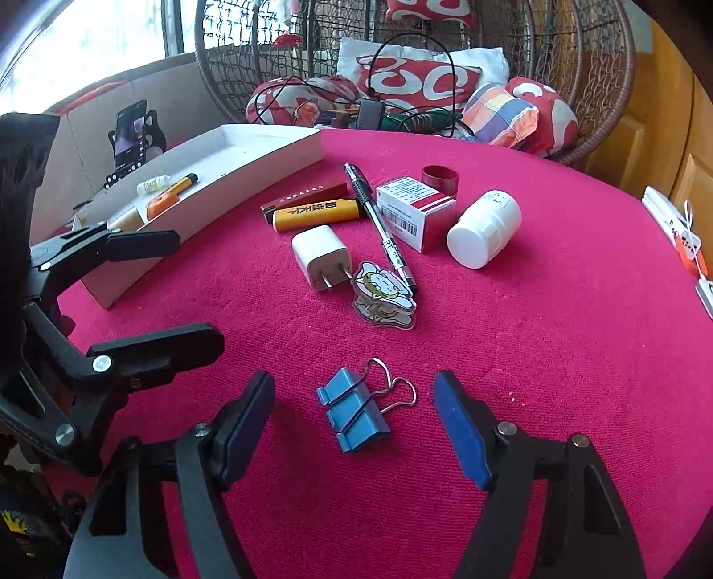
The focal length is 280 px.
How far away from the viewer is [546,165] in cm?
30.2

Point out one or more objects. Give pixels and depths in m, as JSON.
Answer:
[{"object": "white charger plug", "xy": [322, 256], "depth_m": 0.149}, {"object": "white bottle", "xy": [485, 234], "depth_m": 0.148}, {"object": "small box", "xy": [415, 209], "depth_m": 0.164}, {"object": "cartoon charm", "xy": [384, 296], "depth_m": 0.139}, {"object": "yellow lighter", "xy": [314, 214], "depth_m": 0.204}, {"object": "blue binder clip", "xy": [354, 414], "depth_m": 0.103}]

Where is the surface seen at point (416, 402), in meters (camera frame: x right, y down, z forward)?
(0.029, 0.047, 0.118)

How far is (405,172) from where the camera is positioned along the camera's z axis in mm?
273

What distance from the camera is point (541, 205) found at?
0.226 metres

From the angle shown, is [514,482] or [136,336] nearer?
[514,482]

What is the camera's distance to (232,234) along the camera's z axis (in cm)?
21.4

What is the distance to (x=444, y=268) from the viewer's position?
6.77 inches

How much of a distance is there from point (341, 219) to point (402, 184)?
0.181 ft

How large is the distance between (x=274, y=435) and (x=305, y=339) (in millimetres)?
54

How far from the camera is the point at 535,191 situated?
0.247m

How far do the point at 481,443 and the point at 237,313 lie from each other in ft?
0.479

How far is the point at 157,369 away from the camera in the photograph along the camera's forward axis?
7.0cm

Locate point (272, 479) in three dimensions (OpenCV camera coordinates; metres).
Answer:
(-0.035, 0.077, 0.097)

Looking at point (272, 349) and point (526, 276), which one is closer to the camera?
point (272, 349)

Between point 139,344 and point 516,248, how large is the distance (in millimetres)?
234

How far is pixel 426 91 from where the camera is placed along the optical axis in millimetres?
604

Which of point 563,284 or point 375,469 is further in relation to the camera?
point 563,284
